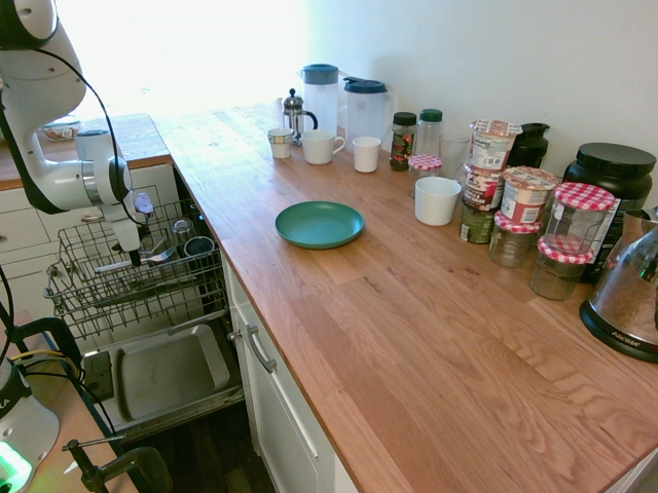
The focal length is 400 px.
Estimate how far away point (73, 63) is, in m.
0.621
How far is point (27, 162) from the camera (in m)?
0.712
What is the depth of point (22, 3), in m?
0.450
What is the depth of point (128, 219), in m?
0.893
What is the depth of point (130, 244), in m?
0.906
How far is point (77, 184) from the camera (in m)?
0.768
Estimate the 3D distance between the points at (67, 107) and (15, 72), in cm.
8.0
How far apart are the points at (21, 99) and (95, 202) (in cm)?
23.5
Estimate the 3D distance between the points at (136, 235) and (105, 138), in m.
0.218
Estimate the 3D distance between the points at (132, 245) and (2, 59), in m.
0.439
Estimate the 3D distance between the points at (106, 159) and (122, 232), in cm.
16.8
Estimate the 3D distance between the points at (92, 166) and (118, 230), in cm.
15.9
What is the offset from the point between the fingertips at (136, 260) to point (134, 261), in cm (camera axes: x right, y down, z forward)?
0.1, 0.2, -1.3
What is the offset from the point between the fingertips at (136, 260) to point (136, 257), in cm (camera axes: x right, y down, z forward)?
0.9, -0.9, -1.8
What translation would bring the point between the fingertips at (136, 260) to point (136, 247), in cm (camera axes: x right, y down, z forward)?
6.1, -3.5, -12.6
